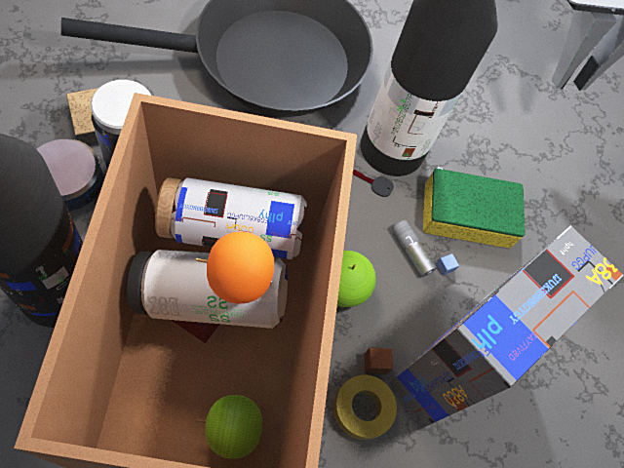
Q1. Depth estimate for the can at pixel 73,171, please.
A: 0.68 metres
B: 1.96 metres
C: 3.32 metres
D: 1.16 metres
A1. A

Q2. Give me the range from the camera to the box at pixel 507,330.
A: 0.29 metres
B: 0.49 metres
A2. B

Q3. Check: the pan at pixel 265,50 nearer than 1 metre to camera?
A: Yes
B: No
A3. A

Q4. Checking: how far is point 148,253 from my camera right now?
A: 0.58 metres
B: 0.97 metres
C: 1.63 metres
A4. A

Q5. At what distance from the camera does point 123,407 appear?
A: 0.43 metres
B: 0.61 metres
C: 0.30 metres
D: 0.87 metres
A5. B

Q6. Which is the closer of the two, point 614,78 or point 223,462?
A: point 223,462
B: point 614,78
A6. A

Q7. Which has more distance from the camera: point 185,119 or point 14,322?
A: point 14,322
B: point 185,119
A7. A

